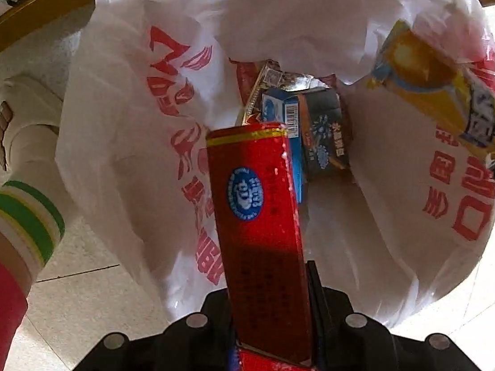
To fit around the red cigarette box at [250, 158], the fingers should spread 0.8 in.
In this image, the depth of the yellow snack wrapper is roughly 2.9 in.
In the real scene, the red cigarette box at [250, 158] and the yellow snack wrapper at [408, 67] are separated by 2.3 in, point to point.
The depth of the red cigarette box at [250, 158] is 2.8 in.
